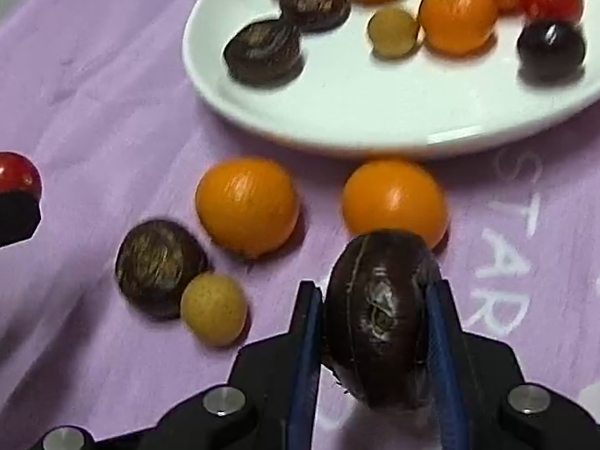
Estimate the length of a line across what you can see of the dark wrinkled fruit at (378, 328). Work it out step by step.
Actual span ≈ 4.2 cm
Edge pixels: (371, 407), (387, 229)
Apparent span = sqrt((387 - 371)^2 + (407 - 229)^2) = 179 px
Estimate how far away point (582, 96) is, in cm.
18.3
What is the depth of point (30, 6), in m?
0.489
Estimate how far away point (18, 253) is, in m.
0.234
